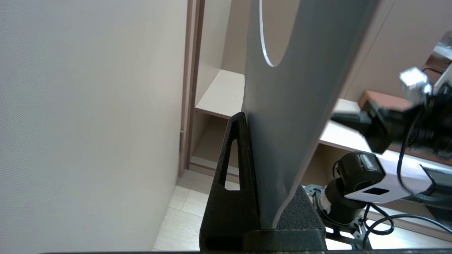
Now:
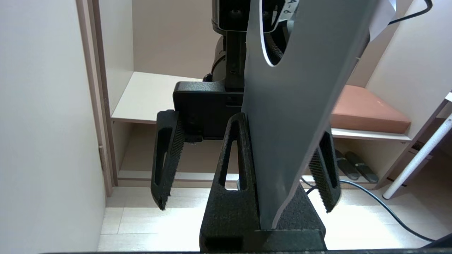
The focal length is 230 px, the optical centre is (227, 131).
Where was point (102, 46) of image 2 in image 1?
[199, 44]
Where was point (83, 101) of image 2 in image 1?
[176, 90]
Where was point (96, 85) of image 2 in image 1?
[188, 77]
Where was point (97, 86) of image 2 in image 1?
[189, 78]
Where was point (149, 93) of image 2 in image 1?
[230, 91]
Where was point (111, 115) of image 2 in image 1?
[195, 106]
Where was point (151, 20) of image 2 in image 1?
[244, 23]
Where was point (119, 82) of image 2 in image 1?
[207, 78]
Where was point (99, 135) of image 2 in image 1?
[182, 122]
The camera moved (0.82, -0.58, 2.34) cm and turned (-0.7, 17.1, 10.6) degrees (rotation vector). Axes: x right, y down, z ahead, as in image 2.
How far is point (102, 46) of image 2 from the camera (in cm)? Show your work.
Match in image 1: (199, 44)
Lens distortion: small
With the camera's turn undone = (199, 44) rotated by (0.7, -17.1, -10.6) degrees = (106, 46)
Shift in x = 106 - 102 = 4 px, too small to triangulate
Depth by eye ≈ 78.4 cm
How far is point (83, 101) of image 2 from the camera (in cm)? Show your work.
Match in image 1: (176, 90)
Lens distortion: small
With the camera's turn undone = (176, 90) rotated by (0.7, -17.1, -10.6) degrees = (88, 100)
Shift in x = 88 - 83 = 5 px, too small to triangulate
Depth by eye ≈ 71.0 cm
